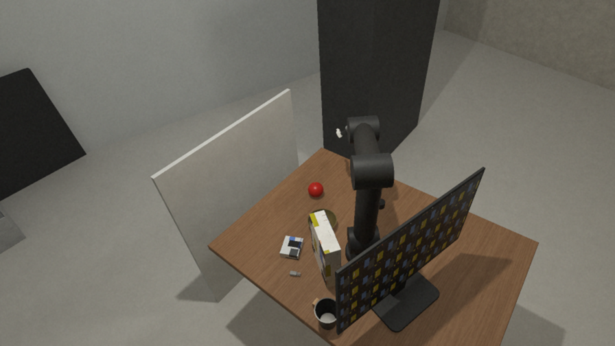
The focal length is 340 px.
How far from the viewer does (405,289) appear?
1133 mm

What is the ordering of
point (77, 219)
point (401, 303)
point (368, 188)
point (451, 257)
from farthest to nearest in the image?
point (77, 219) > point (451, 257) > point (401, 303) > point (368, 188)

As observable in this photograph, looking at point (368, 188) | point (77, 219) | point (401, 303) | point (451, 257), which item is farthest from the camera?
point (77, 219)

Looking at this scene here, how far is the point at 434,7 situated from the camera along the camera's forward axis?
2256 mm

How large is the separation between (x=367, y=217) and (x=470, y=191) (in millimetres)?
305

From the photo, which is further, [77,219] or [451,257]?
[77,219]

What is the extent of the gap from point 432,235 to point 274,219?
2.153 feet

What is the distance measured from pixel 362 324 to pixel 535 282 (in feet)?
4.389

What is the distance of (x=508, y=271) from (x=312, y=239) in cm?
68.3

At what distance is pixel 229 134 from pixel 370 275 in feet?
2.892

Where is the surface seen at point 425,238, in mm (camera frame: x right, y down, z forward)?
(335, 187, 962)

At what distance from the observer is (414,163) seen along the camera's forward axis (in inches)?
103.47

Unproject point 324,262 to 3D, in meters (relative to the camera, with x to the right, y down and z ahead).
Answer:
(0.053, 0.284, 1.072)

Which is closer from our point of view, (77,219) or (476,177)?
(476,177)

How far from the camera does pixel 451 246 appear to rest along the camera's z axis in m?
1.255

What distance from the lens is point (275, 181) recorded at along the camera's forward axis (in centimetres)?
186.7

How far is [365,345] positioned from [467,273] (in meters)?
0.441

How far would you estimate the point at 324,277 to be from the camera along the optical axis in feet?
3.780

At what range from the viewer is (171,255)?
2151 millimetres

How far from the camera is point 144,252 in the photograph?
7.157 feet

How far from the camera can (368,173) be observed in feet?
2.866

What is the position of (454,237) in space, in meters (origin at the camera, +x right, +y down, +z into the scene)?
(0.497, 0.219, 1.140)
